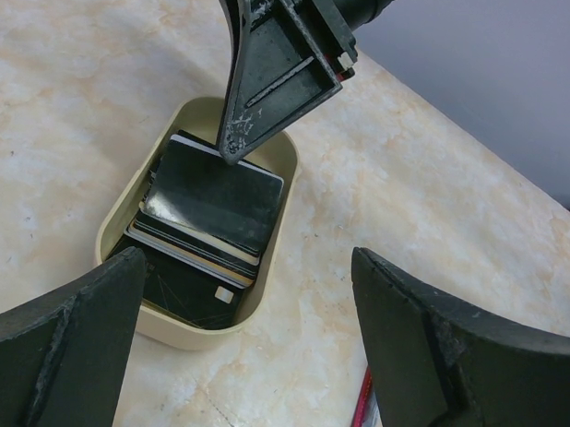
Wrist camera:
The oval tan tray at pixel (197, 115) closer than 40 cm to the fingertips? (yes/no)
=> Yes
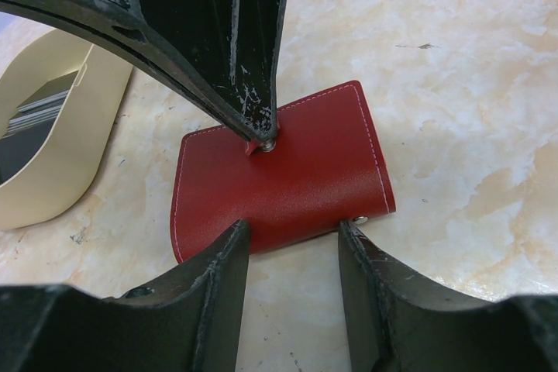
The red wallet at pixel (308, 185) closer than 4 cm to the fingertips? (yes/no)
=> Yes
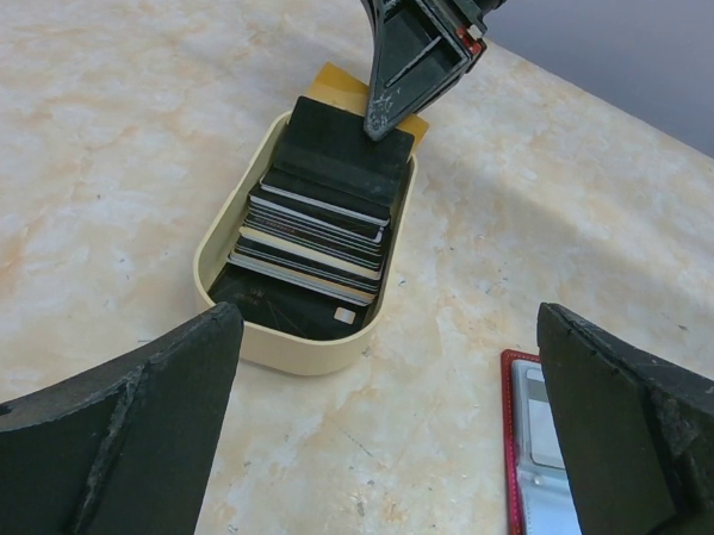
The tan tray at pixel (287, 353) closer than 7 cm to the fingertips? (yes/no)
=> No
